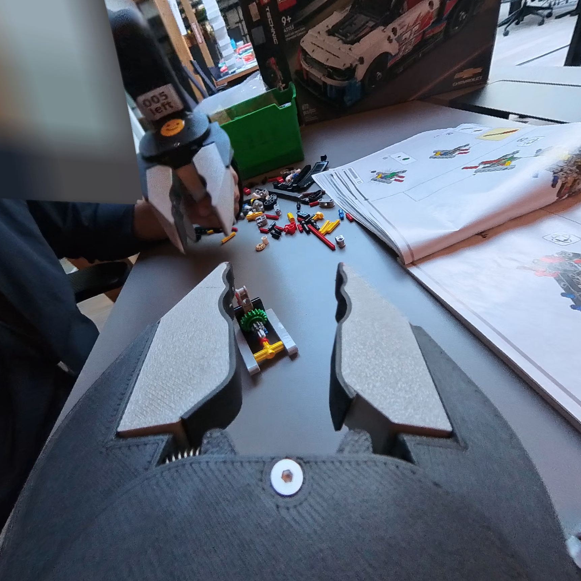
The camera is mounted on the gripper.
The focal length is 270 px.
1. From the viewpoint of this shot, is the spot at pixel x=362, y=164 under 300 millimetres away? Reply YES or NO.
NO
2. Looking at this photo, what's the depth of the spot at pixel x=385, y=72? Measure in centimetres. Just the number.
55.9
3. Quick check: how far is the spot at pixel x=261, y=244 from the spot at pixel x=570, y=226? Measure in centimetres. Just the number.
28.0
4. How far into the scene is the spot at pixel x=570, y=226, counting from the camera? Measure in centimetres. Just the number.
21.2
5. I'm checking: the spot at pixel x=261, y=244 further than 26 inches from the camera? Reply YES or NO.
NO
